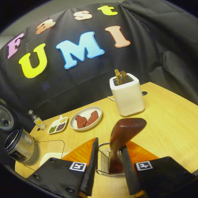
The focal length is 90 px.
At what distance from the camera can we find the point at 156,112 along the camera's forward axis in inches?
12.66

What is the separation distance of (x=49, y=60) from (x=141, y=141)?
0.911m

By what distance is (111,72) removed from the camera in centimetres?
77.2

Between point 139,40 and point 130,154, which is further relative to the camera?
point 139,40

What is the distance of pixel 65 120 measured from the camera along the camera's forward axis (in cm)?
57.5

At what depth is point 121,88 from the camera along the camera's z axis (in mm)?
325

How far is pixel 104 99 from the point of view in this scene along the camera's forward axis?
26.13 inches

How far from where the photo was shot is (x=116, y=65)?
0.754 m

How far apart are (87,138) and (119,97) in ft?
0.791

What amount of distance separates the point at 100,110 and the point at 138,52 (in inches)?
28.43

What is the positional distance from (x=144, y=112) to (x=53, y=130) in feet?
1.826

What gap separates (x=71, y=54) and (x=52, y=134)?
72.3cm

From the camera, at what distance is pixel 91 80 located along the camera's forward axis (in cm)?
77.8

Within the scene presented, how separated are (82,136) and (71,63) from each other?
0.648 metres

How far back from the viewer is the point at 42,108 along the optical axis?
30.79 inches

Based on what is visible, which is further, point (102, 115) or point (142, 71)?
point (142, 71)

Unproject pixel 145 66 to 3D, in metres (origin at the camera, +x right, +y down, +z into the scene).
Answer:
(0.443, -0.367, 0.755)

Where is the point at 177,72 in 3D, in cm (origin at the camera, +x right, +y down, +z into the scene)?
(64.8, -26.0, 51.6)

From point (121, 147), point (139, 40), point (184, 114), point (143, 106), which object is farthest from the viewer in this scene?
point (139, 40)

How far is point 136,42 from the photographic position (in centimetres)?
66.6

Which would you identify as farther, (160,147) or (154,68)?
(154,68)

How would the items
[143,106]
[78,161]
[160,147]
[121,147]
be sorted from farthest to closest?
[143,106], [160,147], [121,147], [78,161]

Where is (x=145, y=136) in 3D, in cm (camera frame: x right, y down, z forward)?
(15.1, 14.1, 24.9)
